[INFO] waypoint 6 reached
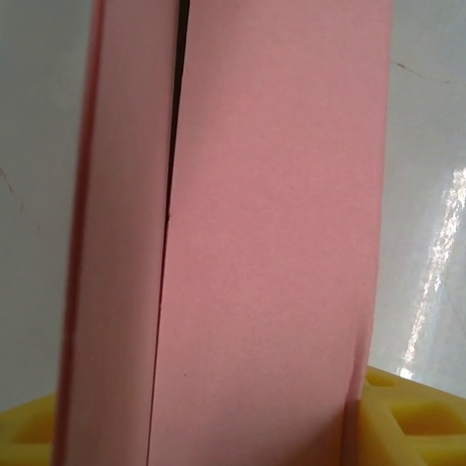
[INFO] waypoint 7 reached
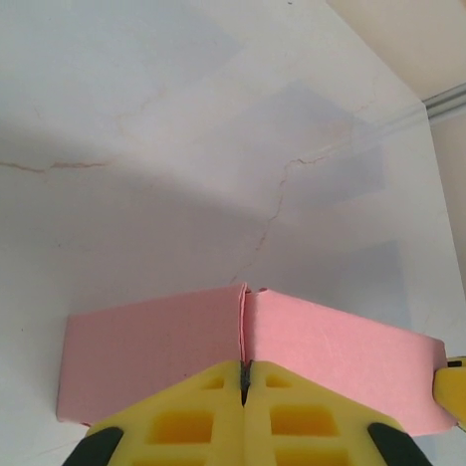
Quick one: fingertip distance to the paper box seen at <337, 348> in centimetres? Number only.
5.1
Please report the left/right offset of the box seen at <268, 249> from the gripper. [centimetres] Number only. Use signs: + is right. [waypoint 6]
0.4
